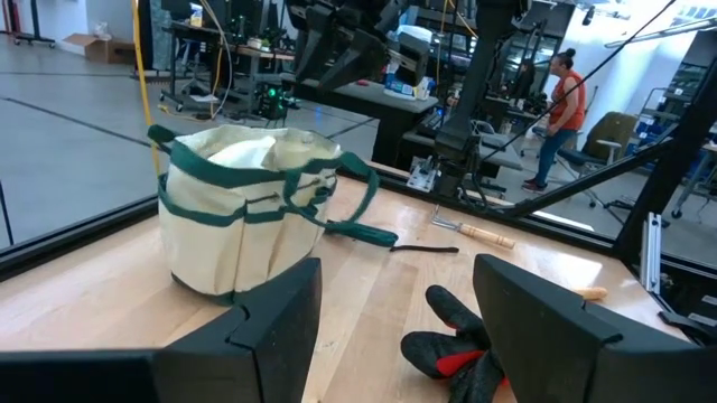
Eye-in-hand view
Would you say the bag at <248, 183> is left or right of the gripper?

Left.

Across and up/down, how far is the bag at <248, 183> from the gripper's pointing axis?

Left 105 millimeters, down 31 millimeters.

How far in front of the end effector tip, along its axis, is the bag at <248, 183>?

About 194 millimeters.

